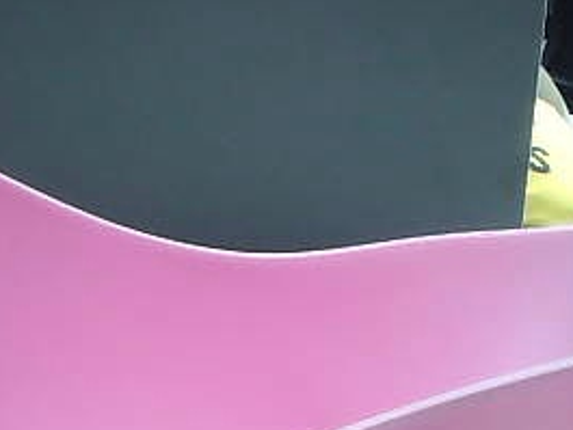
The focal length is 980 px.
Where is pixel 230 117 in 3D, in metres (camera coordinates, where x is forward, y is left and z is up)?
(0.604, 0.034, 0.059)

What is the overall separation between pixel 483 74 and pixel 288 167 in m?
0.127

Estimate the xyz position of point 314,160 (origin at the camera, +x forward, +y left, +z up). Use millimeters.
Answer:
(606, -17, 33)

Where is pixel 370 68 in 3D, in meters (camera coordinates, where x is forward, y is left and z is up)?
(0.586, -0.049, 0.085)

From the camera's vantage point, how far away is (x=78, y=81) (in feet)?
1.998

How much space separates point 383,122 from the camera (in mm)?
594

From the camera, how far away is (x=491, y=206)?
60.2 cm

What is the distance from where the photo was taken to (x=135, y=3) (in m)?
0.592

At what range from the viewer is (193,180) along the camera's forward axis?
0.618 metres

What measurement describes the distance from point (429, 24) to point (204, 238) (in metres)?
0.189

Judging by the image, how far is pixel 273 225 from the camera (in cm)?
62.0

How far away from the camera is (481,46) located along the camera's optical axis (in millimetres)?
576

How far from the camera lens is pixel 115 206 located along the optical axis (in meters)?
0.627

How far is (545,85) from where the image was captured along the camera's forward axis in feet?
3.463
